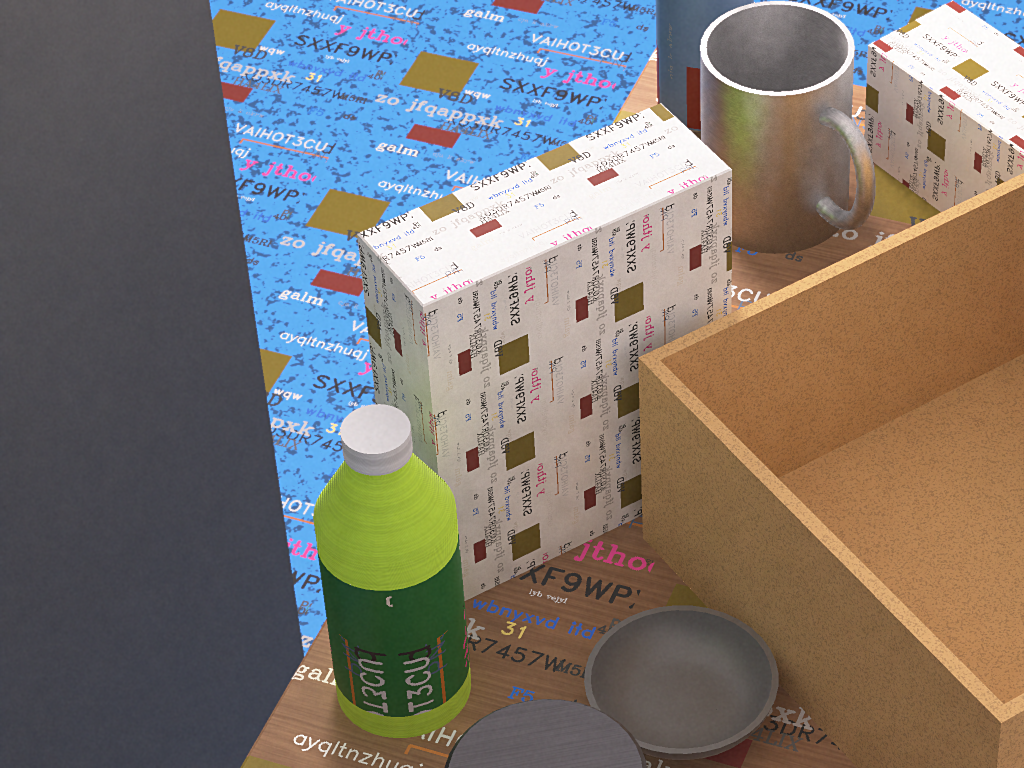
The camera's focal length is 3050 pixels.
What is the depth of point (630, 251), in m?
1.358
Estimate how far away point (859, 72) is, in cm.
302.0
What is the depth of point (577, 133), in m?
2.973
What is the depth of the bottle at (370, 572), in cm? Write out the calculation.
Actual span ~ 6.1 cm
Endpoints: (321, 579), (460, 562)
Span in the image = sqrt((460 - 321)**2 + (579 - 562)**2) = 140 px
Distance = focal length * actual span / span in the image = 3050 * 6.1 / 140 = 132.9 cm
